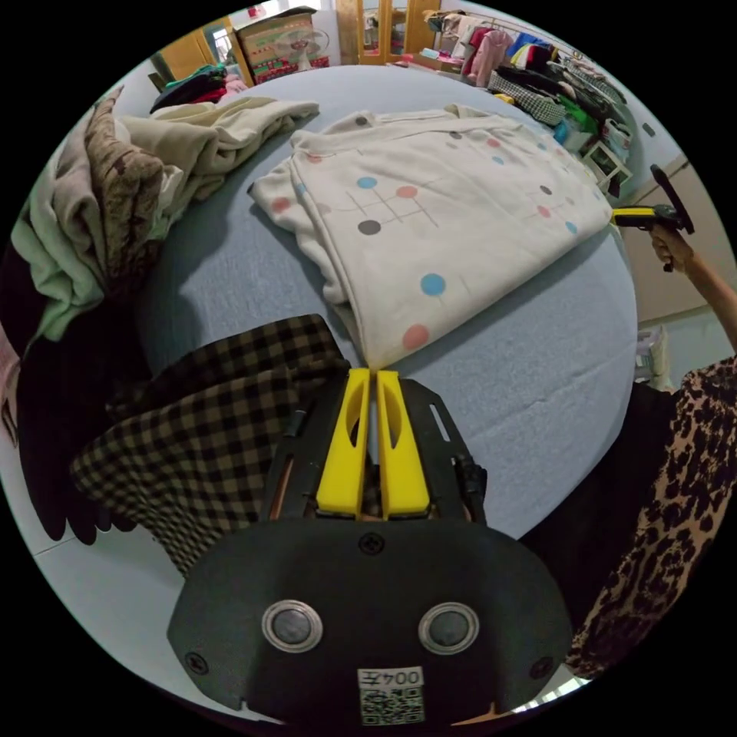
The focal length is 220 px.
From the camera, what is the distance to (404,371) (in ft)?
0.634

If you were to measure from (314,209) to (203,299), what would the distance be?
0.521 ft

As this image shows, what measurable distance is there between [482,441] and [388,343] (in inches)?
5.24

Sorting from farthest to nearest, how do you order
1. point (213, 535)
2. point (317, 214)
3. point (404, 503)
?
point (317, 214) → point (213, 535) → point (404, 503)

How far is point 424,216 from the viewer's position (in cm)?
17.5

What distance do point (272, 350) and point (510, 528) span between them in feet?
1.031

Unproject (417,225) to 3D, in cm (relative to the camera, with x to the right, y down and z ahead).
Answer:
(4.5, -14.4, 17.5)

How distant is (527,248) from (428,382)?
0.179 m

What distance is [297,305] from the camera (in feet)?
0.643

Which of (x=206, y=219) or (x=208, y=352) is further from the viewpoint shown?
(x=206, y=219)

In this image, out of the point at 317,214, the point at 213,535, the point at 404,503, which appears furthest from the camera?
the point at 317,214

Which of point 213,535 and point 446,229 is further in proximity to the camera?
point 446,229

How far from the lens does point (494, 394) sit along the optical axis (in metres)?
0.194

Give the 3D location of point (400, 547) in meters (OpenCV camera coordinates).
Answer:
(0.008, 0.044, 0.045)

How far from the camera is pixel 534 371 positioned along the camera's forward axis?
19.5cm

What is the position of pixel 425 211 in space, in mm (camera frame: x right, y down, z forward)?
(55, -164, 175)

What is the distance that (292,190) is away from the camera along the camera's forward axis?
0.176 metres

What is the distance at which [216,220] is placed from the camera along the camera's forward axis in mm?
200

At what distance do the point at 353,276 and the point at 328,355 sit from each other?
6.7 cm

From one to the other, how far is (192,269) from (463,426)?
1.186 feet

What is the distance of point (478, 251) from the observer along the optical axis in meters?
0.171

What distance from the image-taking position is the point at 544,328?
19.7 cm

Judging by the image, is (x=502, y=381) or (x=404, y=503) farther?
(x=502, y=381)
